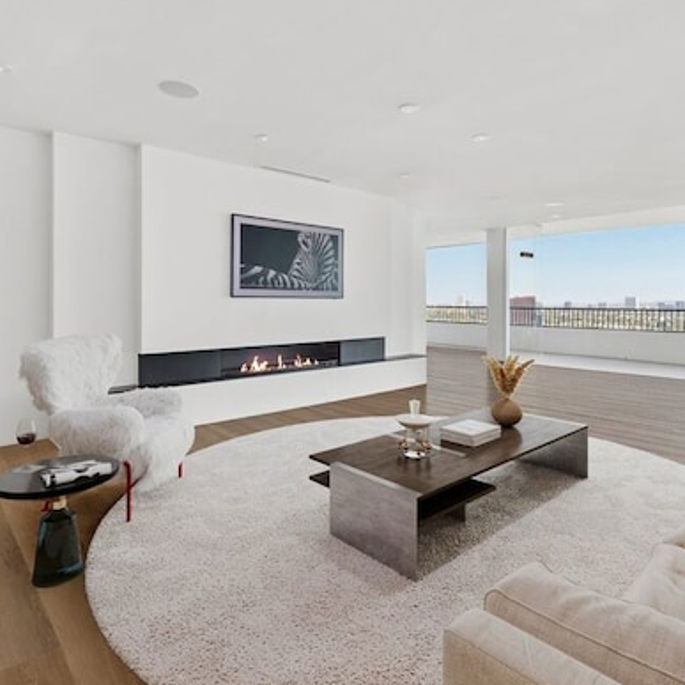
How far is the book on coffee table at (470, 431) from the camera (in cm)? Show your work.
Edges: (439, 433), (501, 433)
Physical size ~ 35.2 cm
Size in pixels = 501 - 439 = 62 px
Focal length ~ 510 px
Distance from the camera = focal length * physical size / size in pixels = 510 * 35.2 / 62 = 289.5 cm
